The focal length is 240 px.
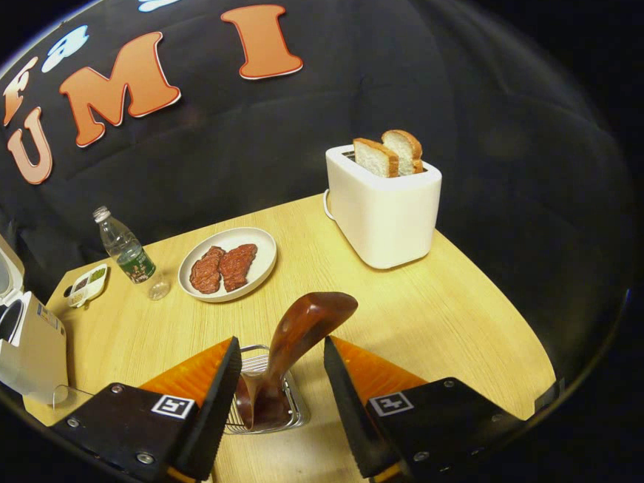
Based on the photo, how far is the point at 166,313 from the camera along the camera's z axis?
0.335 metres

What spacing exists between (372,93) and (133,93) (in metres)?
0.629

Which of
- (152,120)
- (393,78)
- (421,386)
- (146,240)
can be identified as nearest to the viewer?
(421,386)

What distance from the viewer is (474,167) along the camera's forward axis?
59.7cm

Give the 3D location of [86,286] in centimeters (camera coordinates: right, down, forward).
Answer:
(-62.7, 14.9, 39.7)

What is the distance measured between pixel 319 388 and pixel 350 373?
16.0 centimetres

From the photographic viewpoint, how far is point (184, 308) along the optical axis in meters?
0.345

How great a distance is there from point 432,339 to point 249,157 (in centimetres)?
57.9

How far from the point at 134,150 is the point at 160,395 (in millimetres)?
655

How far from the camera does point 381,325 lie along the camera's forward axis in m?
0.282

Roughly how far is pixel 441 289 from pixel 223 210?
573 mm

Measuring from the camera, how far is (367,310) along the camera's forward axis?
30.6 centimetres

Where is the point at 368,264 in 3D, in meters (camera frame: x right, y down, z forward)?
(0.072, 0.040, 0.360)

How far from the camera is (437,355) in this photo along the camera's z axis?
229 mm

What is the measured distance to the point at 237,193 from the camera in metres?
0.600

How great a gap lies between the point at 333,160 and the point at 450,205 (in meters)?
0.545

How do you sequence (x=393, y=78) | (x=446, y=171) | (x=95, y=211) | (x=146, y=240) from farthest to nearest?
(x=446, y=171) → (x=146, y=240) → (x=393, y=78) → (x=95, y=211)

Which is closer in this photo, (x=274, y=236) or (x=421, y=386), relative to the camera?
(x=421, y=386)

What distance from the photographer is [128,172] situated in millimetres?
459

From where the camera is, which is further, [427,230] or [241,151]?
[241,151]

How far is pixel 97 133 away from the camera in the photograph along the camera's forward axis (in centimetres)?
35.0

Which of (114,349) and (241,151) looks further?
(241,151)

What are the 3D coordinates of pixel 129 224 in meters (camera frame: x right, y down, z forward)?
(-0.572, -0.058, 0.544)
